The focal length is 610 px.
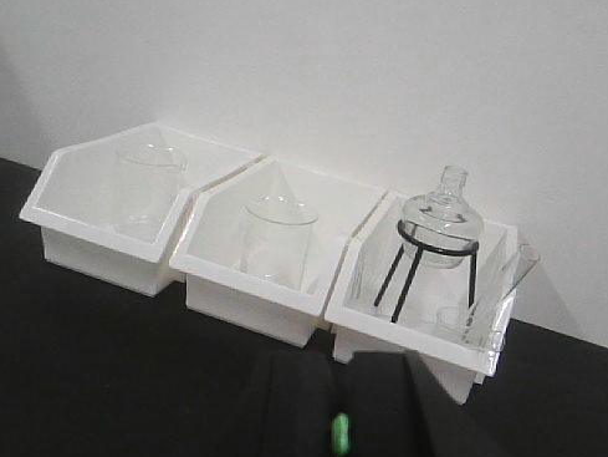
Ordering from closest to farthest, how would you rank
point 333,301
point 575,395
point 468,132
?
1. point 333,301
2. point 575,395
3. point 468,132

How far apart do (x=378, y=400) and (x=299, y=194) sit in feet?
2.179

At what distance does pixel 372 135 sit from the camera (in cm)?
71.7

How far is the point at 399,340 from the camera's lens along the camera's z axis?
524mm

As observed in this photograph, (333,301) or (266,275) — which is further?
(266,275)

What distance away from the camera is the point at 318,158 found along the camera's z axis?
2.455ft

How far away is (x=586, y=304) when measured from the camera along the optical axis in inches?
27.48

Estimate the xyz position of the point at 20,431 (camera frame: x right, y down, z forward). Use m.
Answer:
(-0.197, 0.142, 0.442)

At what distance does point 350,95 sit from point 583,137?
259 millimetres

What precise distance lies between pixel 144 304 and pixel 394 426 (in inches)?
21.82

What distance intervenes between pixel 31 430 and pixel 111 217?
0.315m

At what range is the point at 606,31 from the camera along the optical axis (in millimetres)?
606

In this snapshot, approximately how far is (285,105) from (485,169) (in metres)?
0.247

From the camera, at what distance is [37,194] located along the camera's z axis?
62.5 centimetres

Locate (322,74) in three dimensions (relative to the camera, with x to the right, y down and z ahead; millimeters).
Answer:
(22, -178, 712)

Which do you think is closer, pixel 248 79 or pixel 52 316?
pixel 52 316

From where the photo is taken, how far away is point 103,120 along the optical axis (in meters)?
0.828

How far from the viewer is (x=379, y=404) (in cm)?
9.5

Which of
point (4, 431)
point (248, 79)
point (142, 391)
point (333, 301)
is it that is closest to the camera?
point (4, 431)

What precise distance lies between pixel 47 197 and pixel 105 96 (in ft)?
0.756

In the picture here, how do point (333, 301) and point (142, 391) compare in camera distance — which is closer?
point (142, 391)

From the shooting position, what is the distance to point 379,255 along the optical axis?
2.143 feet

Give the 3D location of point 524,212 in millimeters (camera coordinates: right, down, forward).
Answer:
(250, -18, 688)
